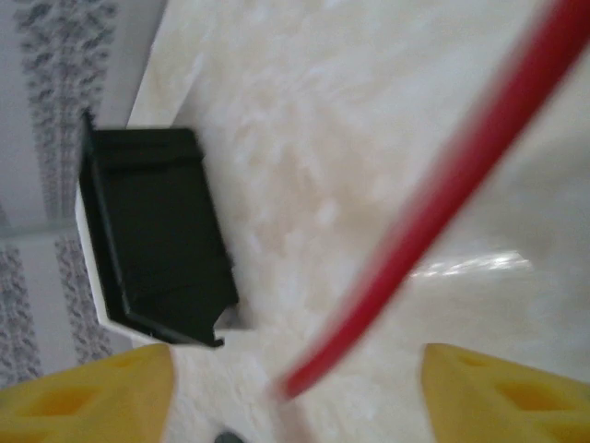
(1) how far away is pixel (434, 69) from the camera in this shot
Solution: 11.9cm.
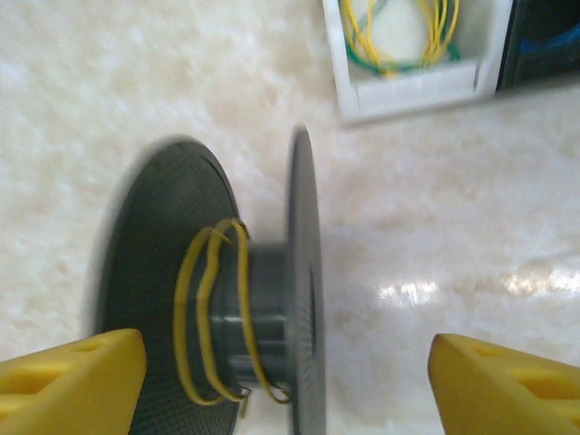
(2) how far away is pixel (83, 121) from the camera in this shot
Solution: 36.2cm.
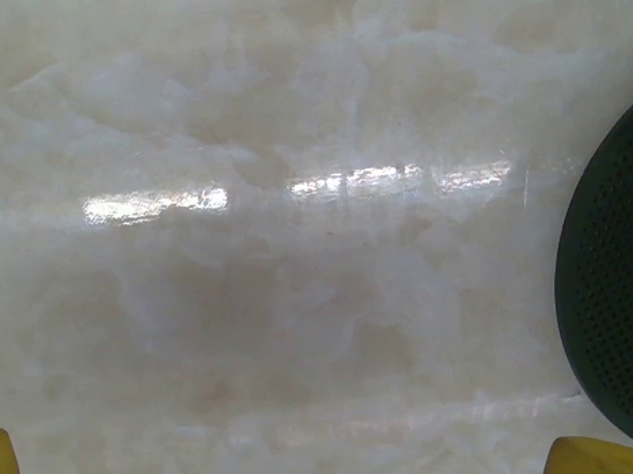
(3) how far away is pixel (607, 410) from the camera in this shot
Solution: 24.4cm.
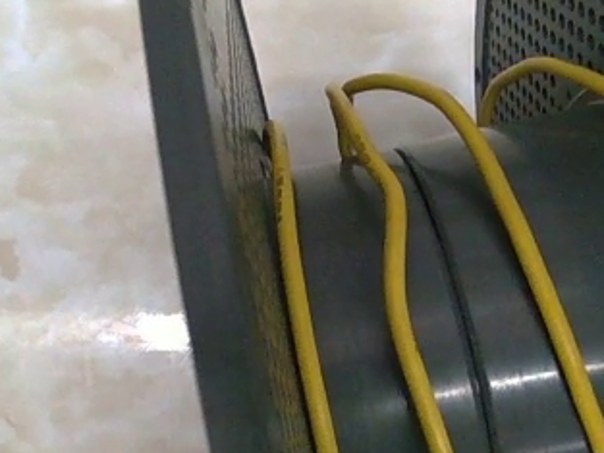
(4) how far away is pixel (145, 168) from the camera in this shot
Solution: 24.4cm.
